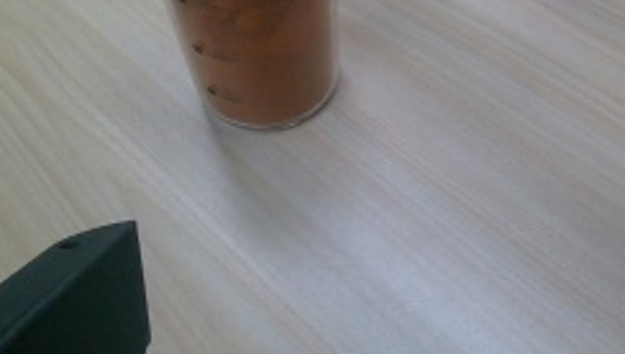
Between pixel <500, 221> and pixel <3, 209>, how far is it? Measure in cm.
~19.2 centimeters.
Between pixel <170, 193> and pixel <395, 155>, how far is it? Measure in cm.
~9.1 centimeters.
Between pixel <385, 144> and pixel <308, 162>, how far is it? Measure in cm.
~3.3 centimeters.
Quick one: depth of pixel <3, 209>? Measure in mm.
~223 millimeters.
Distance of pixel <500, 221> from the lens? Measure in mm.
~211 millimeters.
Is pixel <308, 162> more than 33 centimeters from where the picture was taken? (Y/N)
N.
